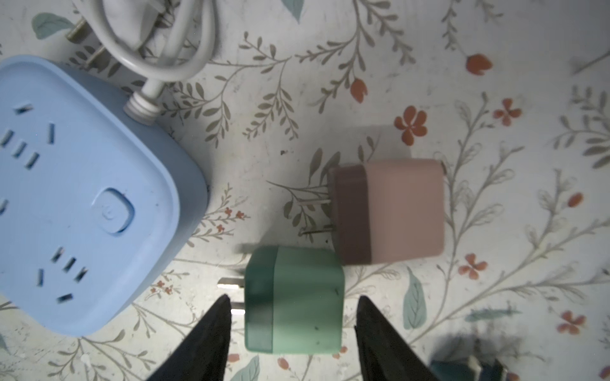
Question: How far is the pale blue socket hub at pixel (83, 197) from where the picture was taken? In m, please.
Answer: 0.089 m

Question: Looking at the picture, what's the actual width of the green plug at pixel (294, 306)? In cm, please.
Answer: 4.4 cm

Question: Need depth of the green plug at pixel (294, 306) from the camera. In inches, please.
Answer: 3.7 in

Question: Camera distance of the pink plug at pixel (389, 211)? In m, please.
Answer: 0.087 m

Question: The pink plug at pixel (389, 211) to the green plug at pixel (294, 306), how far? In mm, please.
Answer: 57 mm

